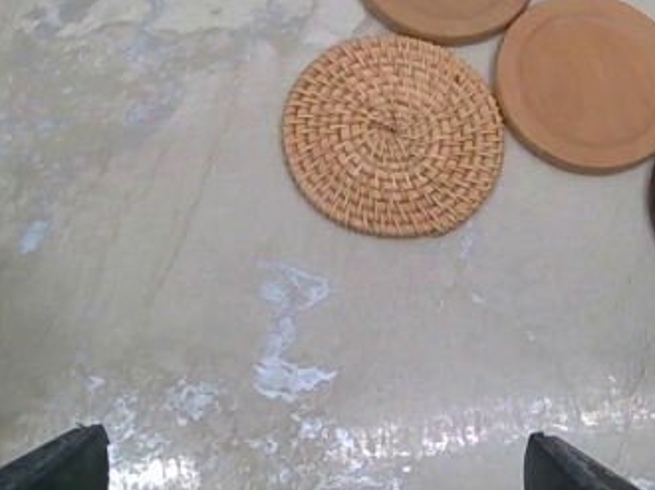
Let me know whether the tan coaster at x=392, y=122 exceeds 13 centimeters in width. no
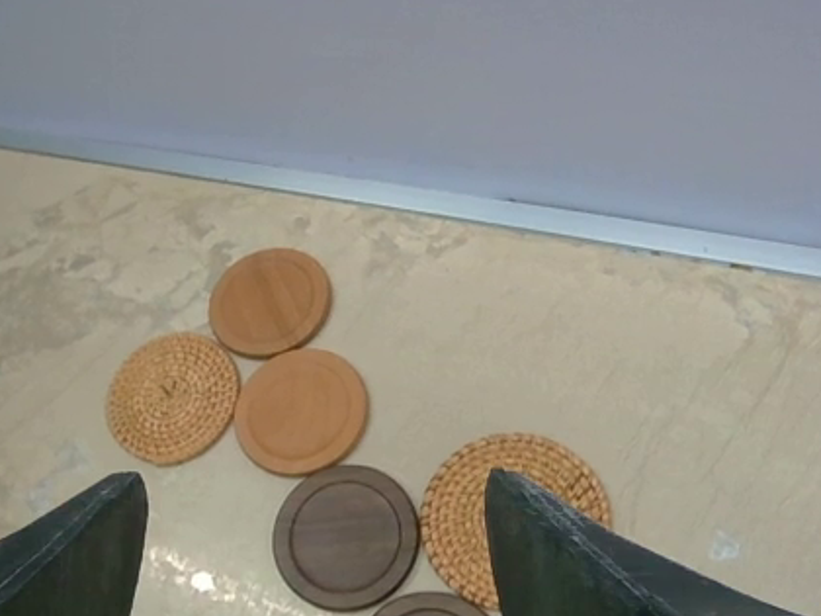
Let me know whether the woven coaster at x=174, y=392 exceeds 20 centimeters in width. no
